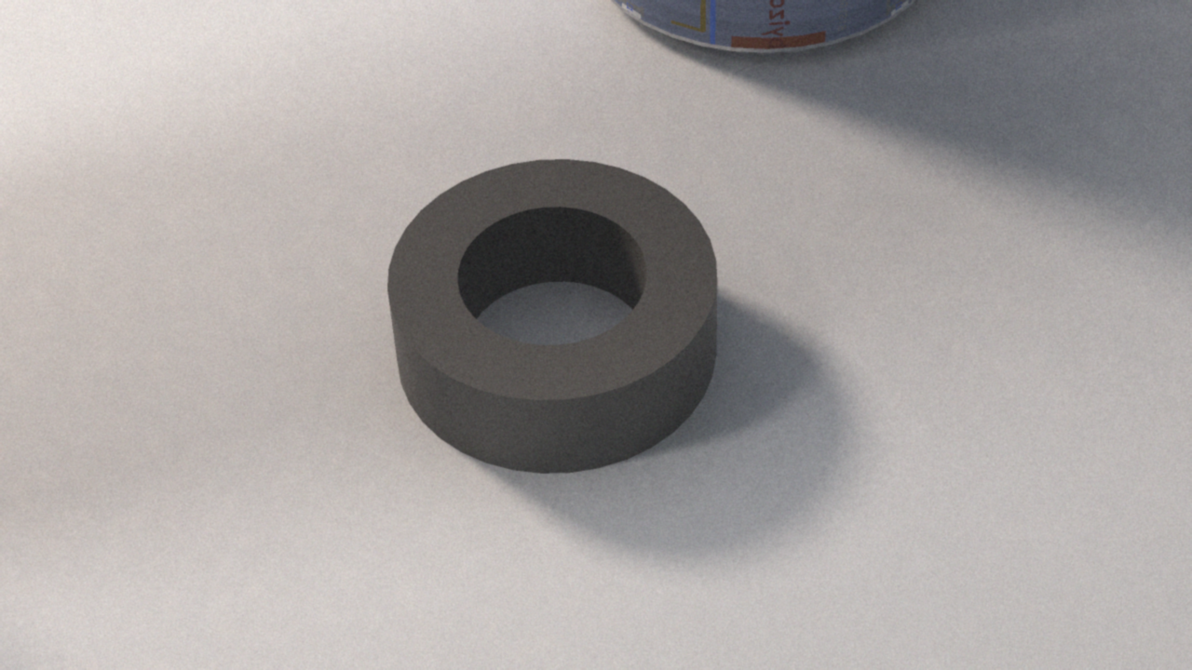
The camera sees the spot at pixel (654, 295) at a depth of 40.4 cm.
The spot at pixel (459, 371) has a depth from the camera of 39.4 cm.
The segment joining the spot at pixel (955, 14) and the spot at pixel (754, 288) has a length of 8.4 cm.
The estimated depth of the spot at pixel (955, 14) from the camera is 47.8 cm.
From the viewpoint of this photo, the spot at pixel (754, 288) is 43.0 cm away.
The distance between the lens and the spot at pixel (845, 253) is 43.5 cm.
The Euclidean distance from the spot at pixel (845, 253) to the spot at pixel (654, 295) measures 4.8 cm.
The depth of the spot at pixel (337, 403) is 41.5 cm.
